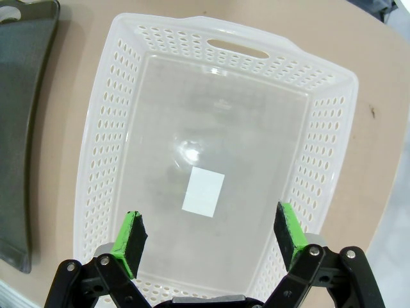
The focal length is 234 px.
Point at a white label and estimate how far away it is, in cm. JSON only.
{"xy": [204, 193], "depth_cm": 25.5}
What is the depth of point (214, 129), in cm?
24.5
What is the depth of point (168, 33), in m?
0.177
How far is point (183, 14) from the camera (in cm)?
22.8
